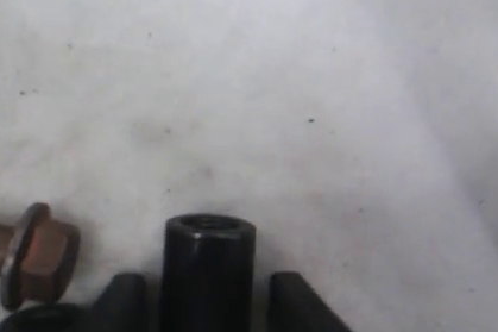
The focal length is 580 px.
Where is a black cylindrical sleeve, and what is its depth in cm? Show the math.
Location: (206, 324)
Opposite edges: (158, 310), (250, 316)
Apparent size = sqrt((250 - 158)^2 + (316 - 310)^2) = 92 px
True size ≈ 1.7 cm
Distance = focal length * true size / apparent size = 580 * 1.7 / 92 = 10.7 cm
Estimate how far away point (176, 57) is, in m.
0.117
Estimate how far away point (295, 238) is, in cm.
12.2
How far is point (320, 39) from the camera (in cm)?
11.8
